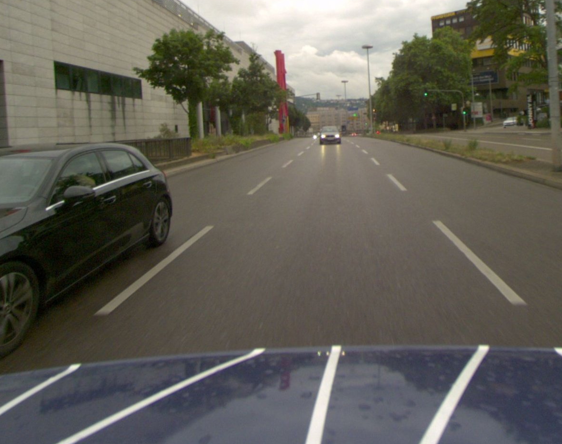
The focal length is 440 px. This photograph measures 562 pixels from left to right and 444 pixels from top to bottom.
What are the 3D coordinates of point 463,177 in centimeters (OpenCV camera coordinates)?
(472, -110, 1074)

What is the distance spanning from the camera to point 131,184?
555 cm

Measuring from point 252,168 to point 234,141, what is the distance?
28.7 ft

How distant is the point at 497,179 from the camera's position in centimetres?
1022

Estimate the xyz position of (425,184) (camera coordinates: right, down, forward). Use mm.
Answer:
(3439, -840, 9947)

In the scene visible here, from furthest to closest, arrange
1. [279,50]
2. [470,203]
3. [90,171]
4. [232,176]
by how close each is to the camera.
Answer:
[279,50] > [232,176] > [470,203] > [90,171]

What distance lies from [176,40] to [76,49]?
548 cm

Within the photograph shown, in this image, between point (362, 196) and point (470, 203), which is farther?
point (362, 196)

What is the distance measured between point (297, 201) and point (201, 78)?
65.8 feet

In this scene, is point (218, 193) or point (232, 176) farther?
point (232, 176)

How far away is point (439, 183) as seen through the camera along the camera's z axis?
1012cm

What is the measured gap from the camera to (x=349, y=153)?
19337mm

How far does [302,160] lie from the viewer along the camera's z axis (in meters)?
19.1

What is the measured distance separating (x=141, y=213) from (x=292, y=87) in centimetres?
6385

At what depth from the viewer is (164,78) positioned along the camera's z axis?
91.7ft

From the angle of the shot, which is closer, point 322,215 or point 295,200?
point 322,215

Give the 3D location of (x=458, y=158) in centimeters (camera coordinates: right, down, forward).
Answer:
(667, -229, 1544)

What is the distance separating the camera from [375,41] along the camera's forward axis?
52402 millimetres

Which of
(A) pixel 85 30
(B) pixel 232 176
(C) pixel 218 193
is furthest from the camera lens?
(A) pixel 85 30

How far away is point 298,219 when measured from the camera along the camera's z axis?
769cm

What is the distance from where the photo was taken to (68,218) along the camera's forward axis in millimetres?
3953

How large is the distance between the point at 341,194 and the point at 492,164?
600 cm

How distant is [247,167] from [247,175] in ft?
10.2
